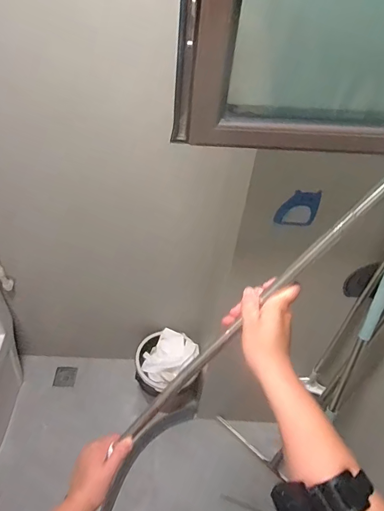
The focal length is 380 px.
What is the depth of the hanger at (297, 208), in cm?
83.1
